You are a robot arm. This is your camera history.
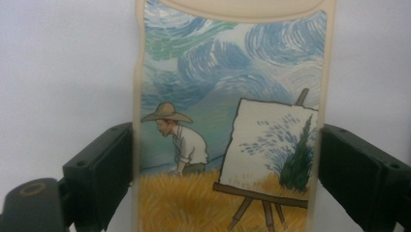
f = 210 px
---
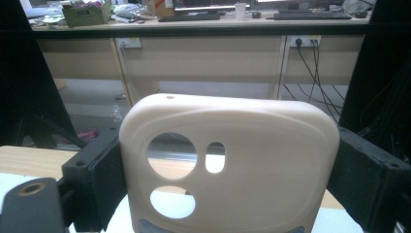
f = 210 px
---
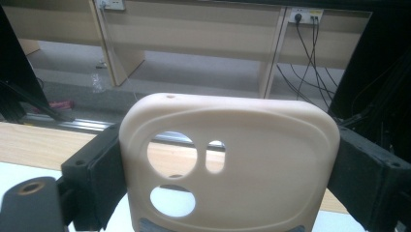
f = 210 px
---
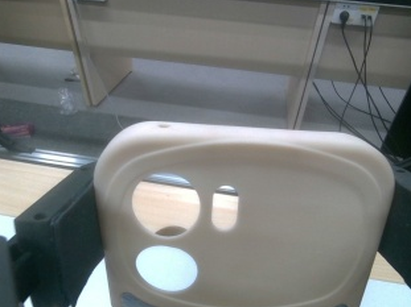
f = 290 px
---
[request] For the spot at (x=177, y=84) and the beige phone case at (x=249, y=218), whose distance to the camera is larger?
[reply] The spot at (x=177, y=84).
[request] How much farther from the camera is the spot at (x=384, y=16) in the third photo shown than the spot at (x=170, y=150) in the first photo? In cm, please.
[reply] 78.6 centimetres.
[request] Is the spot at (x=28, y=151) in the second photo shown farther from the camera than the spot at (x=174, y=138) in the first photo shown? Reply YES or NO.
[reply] YES.
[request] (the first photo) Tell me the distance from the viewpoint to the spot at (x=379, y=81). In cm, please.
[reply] 9.6 centimetres.
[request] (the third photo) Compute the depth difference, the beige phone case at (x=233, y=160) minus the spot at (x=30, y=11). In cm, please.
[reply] -133.5 centimetres.
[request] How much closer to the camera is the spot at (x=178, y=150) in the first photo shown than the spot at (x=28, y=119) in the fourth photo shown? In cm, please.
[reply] 151.4 centimetres.
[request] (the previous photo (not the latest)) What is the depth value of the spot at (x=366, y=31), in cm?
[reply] 92.6 centimetres.
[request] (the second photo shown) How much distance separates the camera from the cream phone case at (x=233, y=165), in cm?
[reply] 7.9 centimetres.
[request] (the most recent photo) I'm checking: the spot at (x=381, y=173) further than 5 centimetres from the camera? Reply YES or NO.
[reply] YES.
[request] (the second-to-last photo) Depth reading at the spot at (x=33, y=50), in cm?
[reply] 214.3 centimetres.
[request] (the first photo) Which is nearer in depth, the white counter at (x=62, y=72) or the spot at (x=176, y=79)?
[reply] The spot at (x=176, y=79).
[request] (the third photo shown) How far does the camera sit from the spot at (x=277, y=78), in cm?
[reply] 186.0 centimetres.
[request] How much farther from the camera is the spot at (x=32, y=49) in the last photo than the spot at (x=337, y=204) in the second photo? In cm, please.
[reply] 199.9 centimetres.
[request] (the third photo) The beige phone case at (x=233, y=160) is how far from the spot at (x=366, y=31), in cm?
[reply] 117.0 centimetres.
